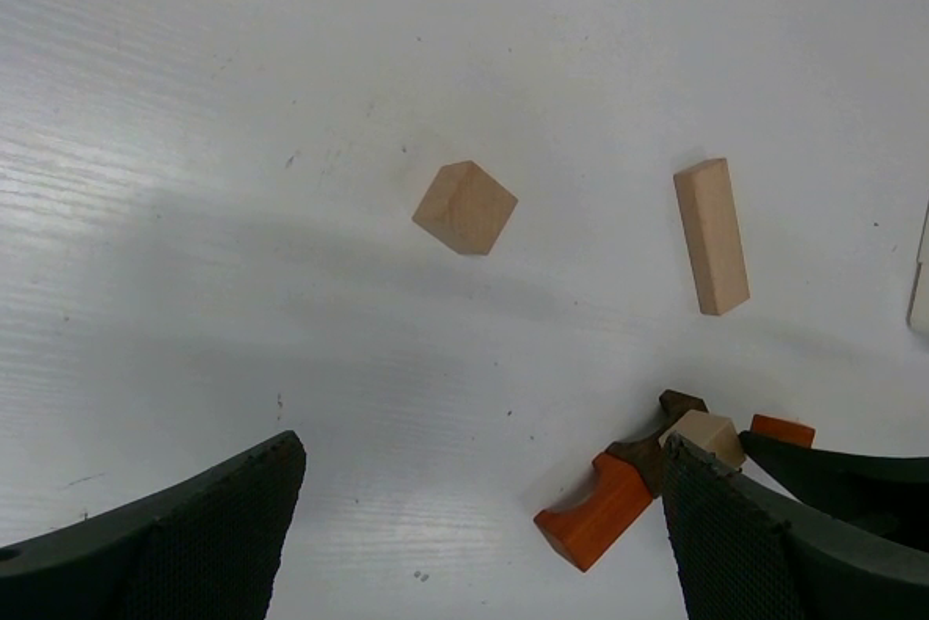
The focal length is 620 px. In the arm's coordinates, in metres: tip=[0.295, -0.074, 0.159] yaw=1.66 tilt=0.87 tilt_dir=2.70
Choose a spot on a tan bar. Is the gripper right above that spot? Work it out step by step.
Tan bar: pixel (711, 236)
Going straight down, the gripper lands at: (318, 361)
Offset right in the image ≈ 0.224 m
Offset up in the image ≈ 0.061 m
Image right, in the arm's axes = (cos(yaw), sin(yaw)) = (cos(1.66), sin(1.66)) = (-0.089, 0.996)
Image up, in the arm's axes = (-sin(yaw), cos(yaw)) = (-0.996, -0.089)
Move = offset right · image right + offset up · image up = 0.224 · (-0.089, 0.996) + 0.061 · (-0.996, -0.089) = (-0.081, 0.218) m
Goal = tip + move = (0.295, -0.074) + (-0.081, 0.218) = (0.214, 0.144) m
Length of the move = √((-0.081)² + 0.218²) = 0.233 m
Lined up (within 0.02 m)? 0.233 ≥ 0.02, so no
